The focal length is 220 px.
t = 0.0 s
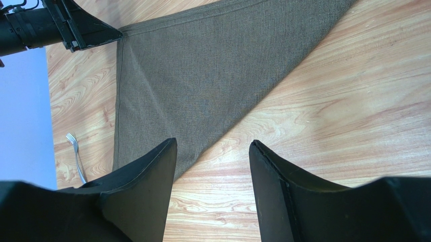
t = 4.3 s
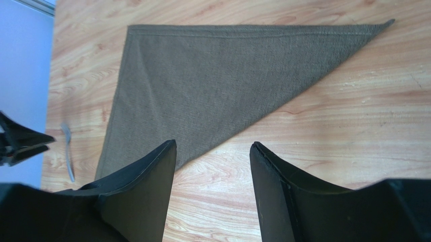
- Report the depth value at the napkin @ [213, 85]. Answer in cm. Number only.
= 34.9
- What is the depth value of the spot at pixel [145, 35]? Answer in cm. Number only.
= 45.3
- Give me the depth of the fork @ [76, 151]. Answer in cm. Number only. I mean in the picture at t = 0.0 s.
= 58.8
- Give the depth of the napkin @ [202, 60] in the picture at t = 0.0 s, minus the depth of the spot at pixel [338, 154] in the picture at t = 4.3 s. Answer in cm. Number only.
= 9.3
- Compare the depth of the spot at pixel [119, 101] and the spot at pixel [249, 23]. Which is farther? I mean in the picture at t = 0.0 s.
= spot at pixel [119, 101]
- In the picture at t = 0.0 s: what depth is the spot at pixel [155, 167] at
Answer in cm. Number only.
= 9.9
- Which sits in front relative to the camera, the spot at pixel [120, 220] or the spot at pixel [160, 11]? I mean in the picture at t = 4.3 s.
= spot at pixel [120, 220]
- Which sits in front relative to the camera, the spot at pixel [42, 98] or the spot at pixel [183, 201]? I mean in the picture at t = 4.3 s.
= spot at pixel [183, 201]
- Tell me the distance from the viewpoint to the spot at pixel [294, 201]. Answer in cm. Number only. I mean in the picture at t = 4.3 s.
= 6.4
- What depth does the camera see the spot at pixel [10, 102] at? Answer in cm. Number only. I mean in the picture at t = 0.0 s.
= 64.9
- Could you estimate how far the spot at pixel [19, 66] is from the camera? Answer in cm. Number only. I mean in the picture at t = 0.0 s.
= 68.3
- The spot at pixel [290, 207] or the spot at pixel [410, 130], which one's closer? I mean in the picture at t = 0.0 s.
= spot at pixel [290, 207]
